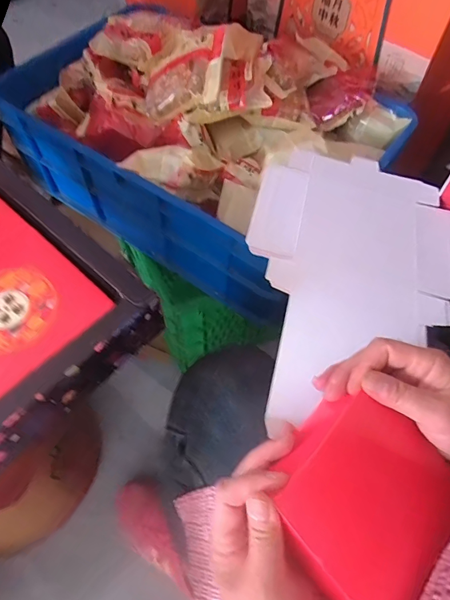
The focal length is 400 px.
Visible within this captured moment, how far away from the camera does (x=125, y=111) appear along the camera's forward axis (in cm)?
54.0

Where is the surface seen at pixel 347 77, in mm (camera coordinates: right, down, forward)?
(179, -323, 600)

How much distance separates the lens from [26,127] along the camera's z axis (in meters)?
0.572

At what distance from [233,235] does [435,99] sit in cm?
50.9

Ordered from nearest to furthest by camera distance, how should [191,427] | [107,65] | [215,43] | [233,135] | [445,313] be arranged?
[191,427], [445,313], [215,43], [233,135], [107,65]

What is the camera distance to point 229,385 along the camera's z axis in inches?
13.81

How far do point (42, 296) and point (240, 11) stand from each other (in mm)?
710

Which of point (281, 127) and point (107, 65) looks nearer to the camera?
point (281, 127)

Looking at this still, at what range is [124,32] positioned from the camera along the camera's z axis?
2.012 ft

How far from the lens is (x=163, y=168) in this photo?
496 mm

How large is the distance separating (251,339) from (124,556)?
41.3cm

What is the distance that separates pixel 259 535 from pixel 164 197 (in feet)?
1.204

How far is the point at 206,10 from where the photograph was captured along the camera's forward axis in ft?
2.471

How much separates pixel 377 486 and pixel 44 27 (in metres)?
1.837

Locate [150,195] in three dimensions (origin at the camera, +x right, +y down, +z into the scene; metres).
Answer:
(-0.090, -0.126, 0.491)

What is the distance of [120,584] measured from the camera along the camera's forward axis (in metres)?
0.614

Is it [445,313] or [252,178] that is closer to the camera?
[445,313]

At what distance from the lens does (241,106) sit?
511 mm

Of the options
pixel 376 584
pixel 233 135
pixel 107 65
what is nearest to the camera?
pixel 376 584

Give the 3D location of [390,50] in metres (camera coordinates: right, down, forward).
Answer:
(0.242, -0.365, 0.606)

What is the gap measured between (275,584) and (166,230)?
1.339 feet

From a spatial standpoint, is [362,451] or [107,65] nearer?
[362,451]

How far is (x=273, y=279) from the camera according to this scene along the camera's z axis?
39.8 centimetres
